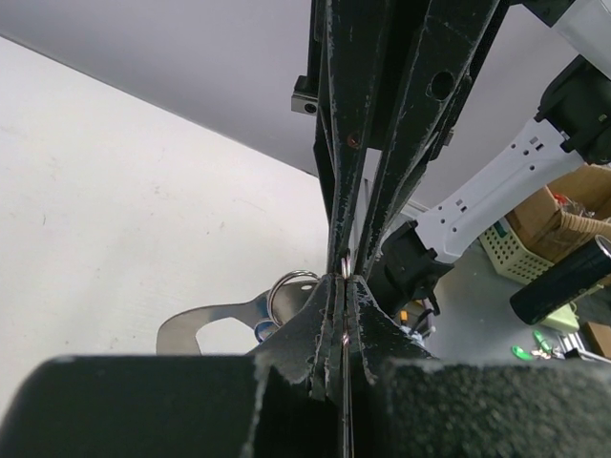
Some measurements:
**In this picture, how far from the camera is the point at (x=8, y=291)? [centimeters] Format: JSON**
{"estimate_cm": 40.1}

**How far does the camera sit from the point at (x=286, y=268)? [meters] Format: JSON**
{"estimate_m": 0.575}

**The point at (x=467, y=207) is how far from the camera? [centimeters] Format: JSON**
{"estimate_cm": 48.6}

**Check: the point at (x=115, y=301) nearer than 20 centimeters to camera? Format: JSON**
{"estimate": false}

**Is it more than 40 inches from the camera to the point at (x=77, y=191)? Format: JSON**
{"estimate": false}

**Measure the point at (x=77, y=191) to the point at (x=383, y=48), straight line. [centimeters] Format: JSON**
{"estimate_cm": 46.7}

